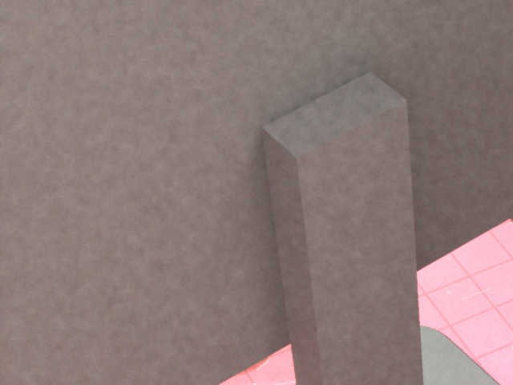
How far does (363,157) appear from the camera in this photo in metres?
0.70

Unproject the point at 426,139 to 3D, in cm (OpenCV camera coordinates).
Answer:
(7.5, -2.3, 76.1)

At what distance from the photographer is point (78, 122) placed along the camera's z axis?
2.099 ft

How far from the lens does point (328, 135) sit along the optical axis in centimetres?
68.7

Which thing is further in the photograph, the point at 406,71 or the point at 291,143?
the point at 406,71

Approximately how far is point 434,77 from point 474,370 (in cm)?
25.4

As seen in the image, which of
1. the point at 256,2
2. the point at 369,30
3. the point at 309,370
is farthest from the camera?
the point at 309,370

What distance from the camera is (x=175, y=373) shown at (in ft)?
2.45

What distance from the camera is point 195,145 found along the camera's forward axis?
0.68m

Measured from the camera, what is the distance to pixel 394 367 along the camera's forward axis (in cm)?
79.3

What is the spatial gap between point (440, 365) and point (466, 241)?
5.85 inches

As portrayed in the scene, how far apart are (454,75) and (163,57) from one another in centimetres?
15.9

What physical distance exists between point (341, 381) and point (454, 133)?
0.12 metres

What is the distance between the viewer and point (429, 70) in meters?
0.74

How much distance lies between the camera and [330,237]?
28.21 inches

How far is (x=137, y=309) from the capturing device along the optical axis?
28.04 inches

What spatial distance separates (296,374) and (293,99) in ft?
0.50

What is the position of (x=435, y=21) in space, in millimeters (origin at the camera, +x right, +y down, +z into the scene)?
(76, -72, 723)

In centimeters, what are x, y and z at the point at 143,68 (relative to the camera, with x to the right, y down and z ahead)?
(-4.3, -4.7, 64.4)

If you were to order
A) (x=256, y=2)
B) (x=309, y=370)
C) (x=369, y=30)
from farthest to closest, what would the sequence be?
(x=309, y=370) → (x=369, y=30) → (x=256, y=2)

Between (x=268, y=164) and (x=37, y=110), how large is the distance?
0.392ft

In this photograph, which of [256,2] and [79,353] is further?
[79,353]
